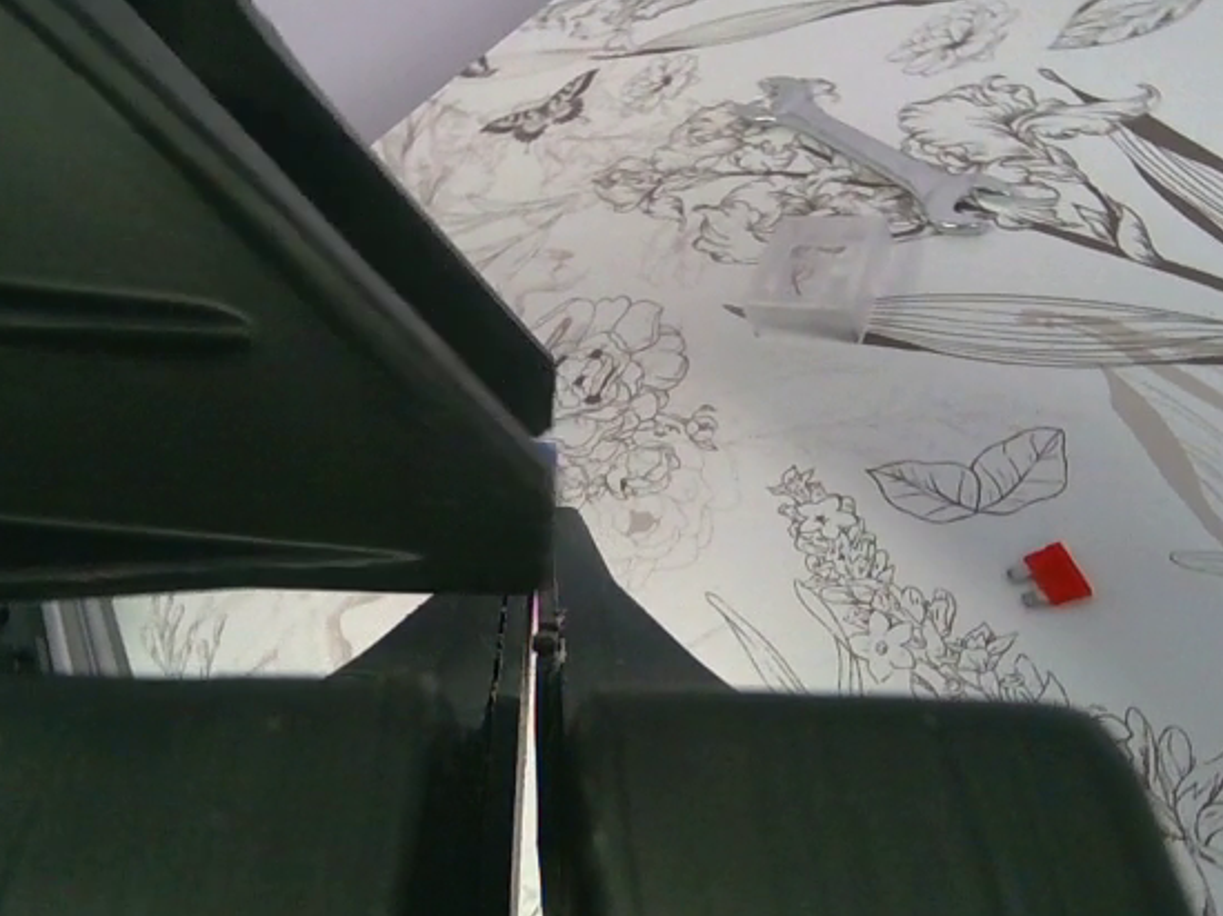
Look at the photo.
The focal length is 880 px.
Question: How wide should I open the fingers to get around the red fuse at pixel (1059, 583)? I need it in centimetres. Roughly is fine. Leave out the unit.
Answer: 2

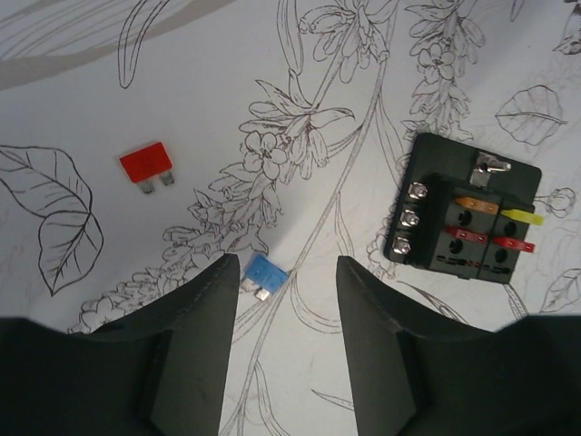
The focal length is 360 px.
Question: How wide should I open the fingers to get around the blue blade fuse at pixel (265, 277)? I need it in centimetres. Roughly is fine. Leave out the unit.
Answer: 2

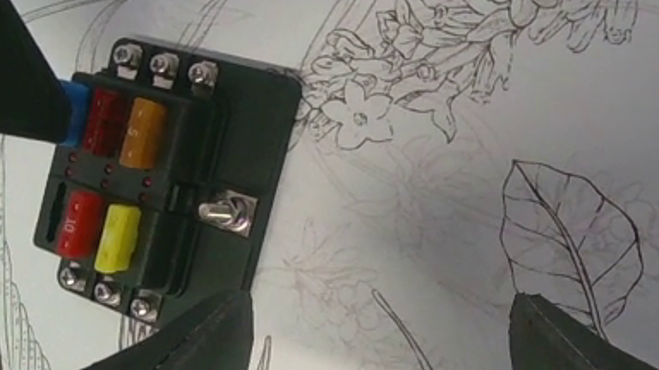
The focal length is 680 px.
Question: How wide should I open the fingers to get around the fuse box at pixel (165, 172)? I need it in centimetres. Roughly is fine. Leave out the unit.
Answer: 7

